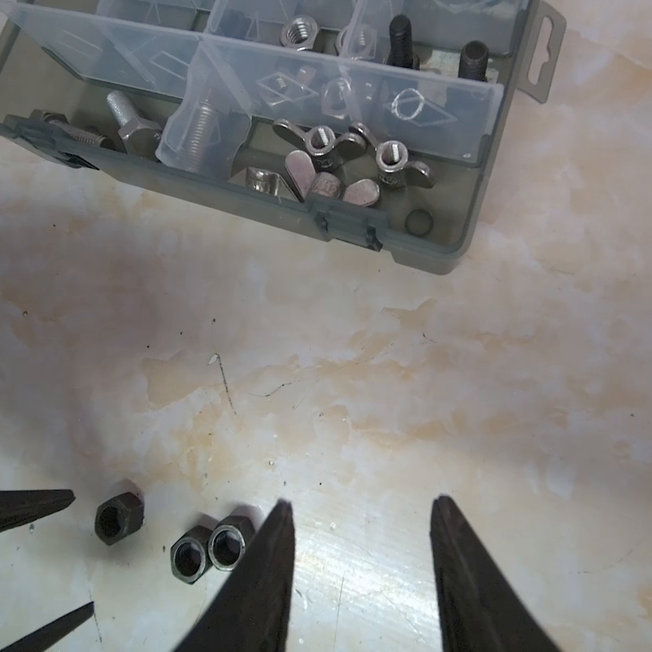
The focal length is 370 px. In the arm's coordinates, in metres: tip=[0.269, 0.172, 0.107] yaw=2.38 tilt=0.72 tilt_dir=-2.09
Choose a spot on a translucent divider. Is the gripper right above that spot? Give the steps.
Translucent divider: at (225, 79)
Spot straight below the gripper: (397, 460)
Error right in the picture ~ -0.084 m
Error up in the picture ~ 0.187 m
Picture right, in the arm's axes = (cos(yaw), sin(yaw)) = (cos(2.38), sin(2.38)) = (-0.724, 0.690)
Picture up, in the arm's axes = (-sin(yaw), cos(yaw)) = (-0.690, -0.724)
Move = error right * picture right + error up * picture up = -0.084 * (-0.724, 0.690) + 0.187 * (-0.690, -0.724) = (-0.068, -0.193) m
Goal = tip + move = (0.269, 0.172) + (-0.068, -0.193) = (0.201, -0.021) m
Length of the move = sqrt((-0.068)**2 + (-0.193)**2) = 0.205 m
Lined up (within 0.02 m)? 0.205 >= 0.02, so no
